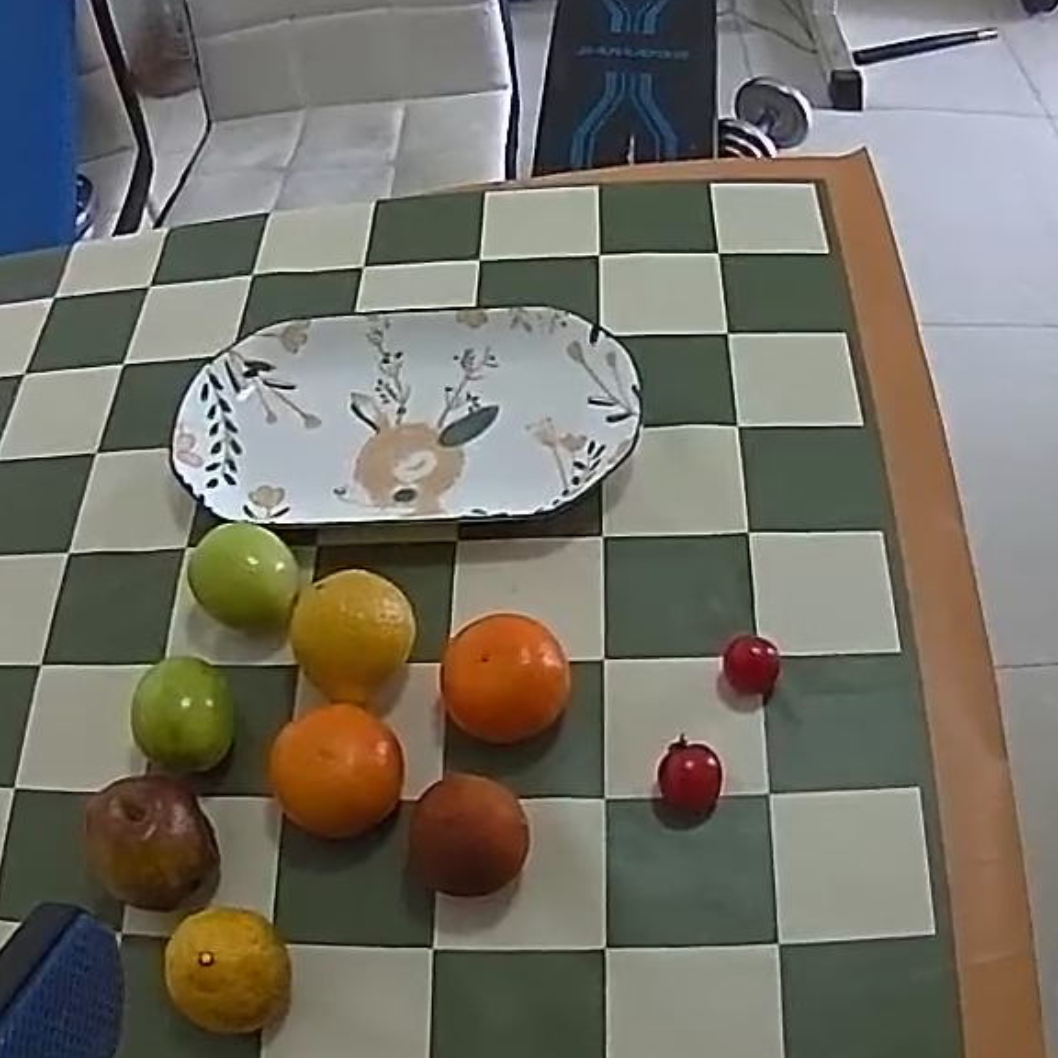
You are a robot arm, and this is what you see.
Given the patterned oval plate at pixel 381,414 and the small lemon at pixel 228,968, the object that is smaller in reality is the small lemon.
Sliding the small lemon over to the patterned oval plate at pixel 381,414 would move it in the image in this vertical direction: up.
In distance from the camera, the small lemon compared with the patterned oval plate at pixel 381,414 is closer.
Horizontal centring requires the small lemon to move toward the right.
